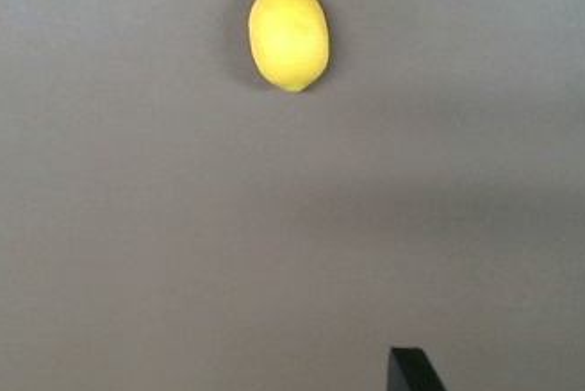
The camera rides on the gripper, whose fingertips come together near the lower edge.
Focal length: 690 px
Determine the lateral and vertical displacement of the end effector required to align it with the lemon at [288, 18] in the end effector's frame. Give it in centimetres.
Right 5.5 cm, then up 10.7 cm

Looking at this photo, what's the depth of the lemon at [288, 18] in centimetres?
53.1 cm

